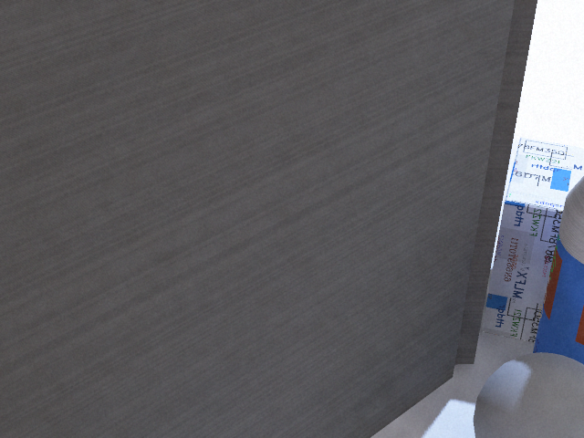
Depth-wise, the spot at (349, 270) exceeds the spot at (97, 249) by 10.3 cm.
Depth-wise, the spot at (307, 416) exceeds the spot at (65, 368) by 11.5 cm.
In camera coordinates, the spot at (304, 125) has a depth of 36.4 cm.
